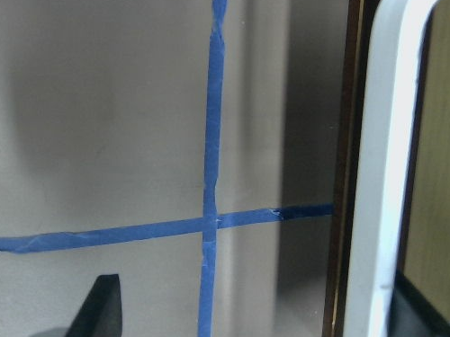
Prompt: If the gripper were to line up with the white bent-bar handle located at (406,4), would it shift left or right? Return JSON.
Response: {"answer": "right"}

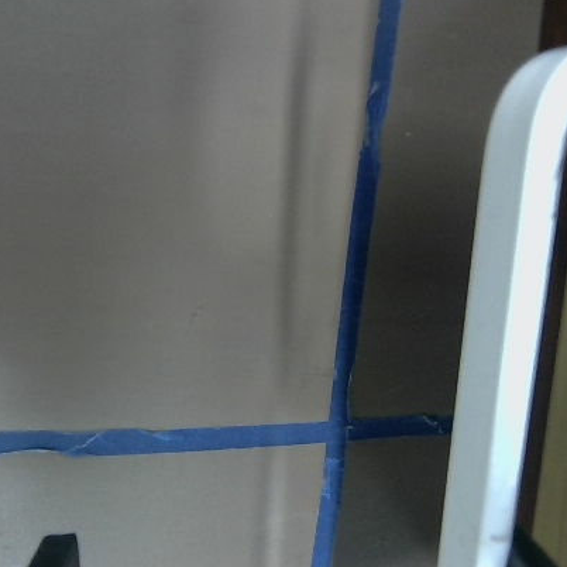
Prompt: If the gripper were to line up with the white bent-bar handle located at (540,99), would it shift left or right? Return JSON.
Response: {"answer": "right"}

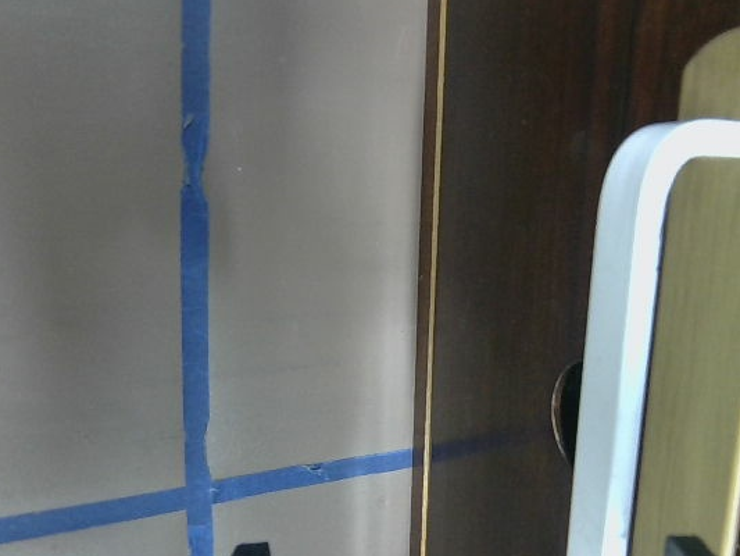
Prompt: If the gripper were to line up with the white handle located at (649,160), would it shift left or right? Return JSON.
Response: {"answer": "right"}

